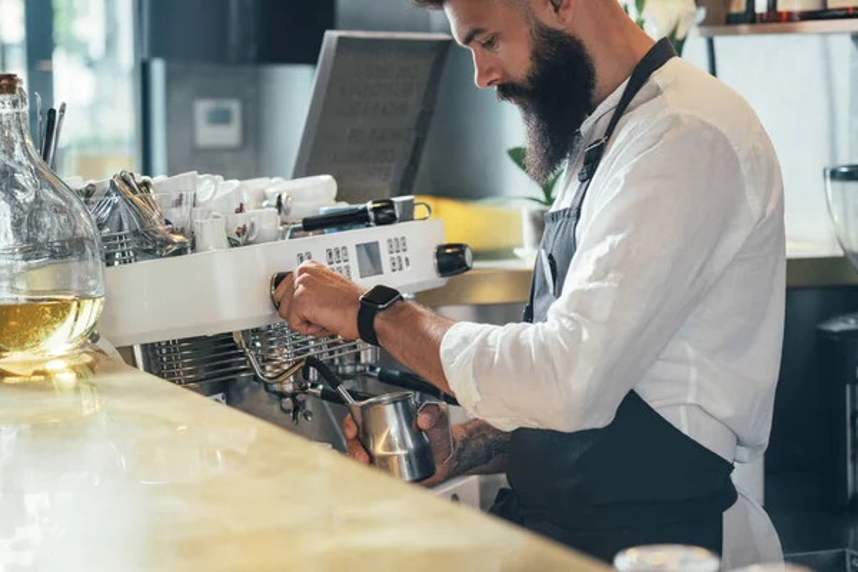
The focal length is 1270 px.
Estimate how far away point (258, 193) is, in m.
2.053
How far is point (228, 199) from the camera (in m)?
1.898
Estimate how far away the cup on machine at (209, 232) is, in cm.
170.7
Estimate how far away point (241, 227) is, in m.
1.795
